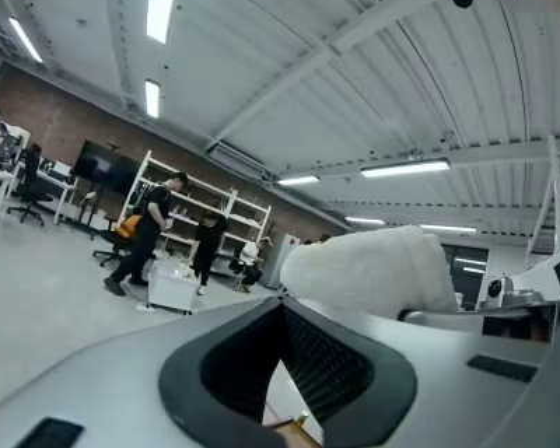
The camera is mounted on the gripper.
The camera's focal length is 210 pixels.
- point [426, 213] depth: 13.9 ft
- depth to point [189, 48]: 6.0 ft
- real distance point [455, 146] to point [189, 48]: 11.2 ft
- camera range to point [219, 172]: 16.1 ft
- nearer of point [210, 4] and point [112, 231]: Point [210, 4]
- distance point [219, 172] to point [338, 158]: 9.4 ft
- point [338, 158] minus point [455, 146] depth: 4.7 ft
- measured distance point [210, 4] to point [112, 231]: 10.5 ft
